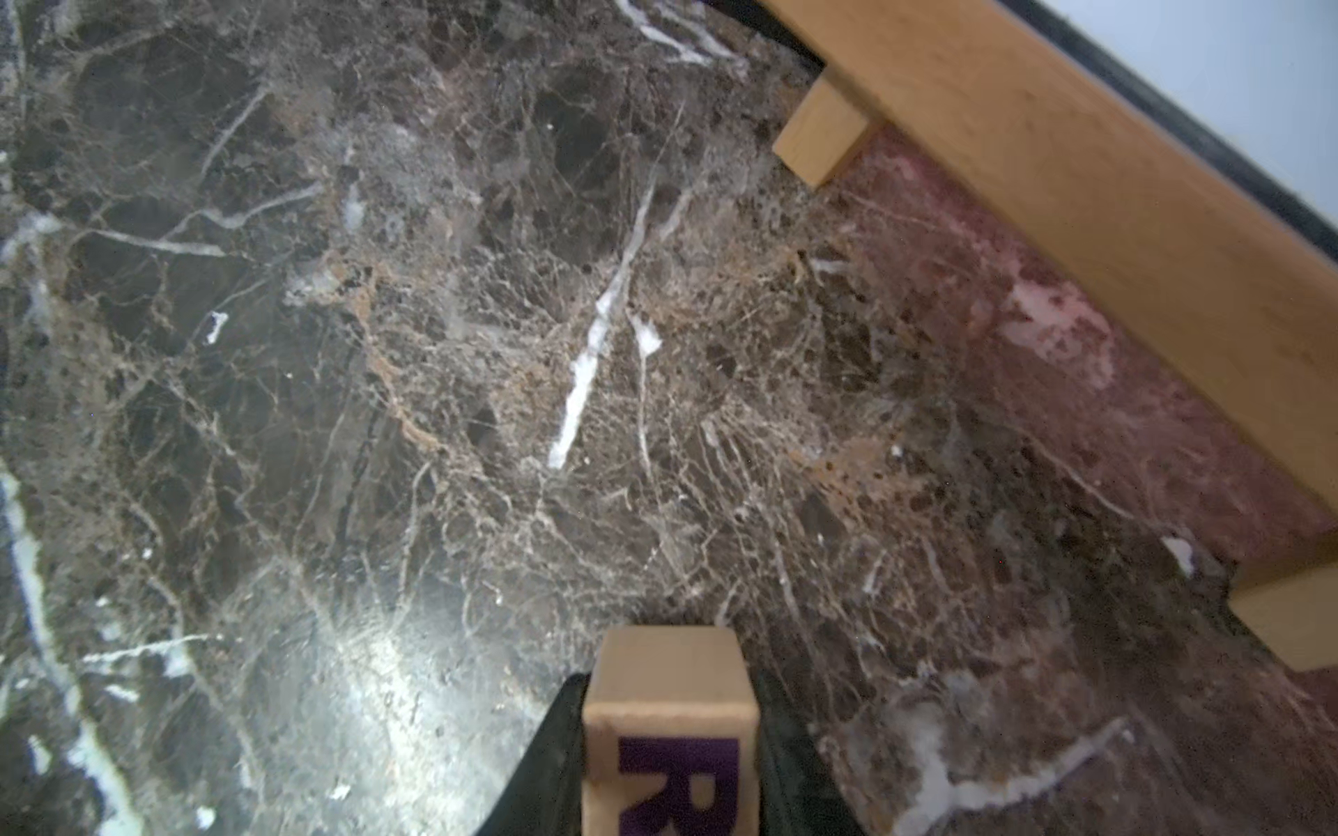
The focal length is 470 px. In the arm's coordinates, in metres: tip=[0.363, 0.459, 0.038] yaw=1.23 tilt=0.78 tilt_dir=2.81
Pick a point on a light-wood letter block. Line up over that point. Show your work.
Light-wood letter block: pixel (670, 731)
Spot straight below the gripper: (665, 696)
Error right in the picture ~ 0.001 m
Error up in the picture ~ -0.002 m
Picture right, in the arm's axes = (cos(yaw), sin(yaw)) = (cos(1.23), sin(1.23)) = (0.334, 0.942)
Picture up, in the arm's axes = (-sin(yaw), cos(yaw)) = (-0.942, 0.334)
Move = error right * picture right + error up * picture up = 0.001 * (0.334, 0.942) + (-0.002) * (-0.942, 0.334) = (0.002, 0.000) m
New position = tip + move = (0.363, 0.459) + (0.002, 0.000) = (0.365, 0.459) m
Length of the move = sqrt(0.002**2 + 0.000**2) = 0.002 m
Lined up before moving (within 0.02 m)? 0.002 < 0.02, so yes
